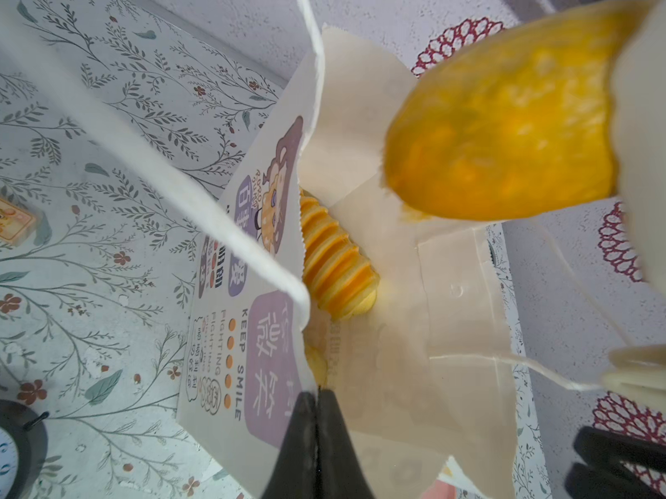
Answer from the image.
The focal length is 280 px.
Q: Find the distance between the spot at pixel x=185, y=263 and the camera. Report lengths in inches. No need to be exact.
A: 13
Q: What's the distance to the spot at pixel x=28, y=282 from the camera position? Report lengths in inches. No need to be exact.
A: 10
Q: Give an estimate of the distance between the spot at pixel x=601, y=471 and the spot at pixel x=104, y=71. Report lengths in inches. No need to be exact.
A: 21
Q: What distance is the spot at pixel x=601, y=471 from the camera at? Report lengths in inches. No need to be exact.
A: 5
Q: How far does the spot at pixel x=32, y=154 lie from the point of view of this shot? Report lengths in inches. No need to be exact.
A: 11
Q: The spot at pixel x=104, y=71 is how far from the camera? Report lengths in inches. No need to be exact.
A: 13
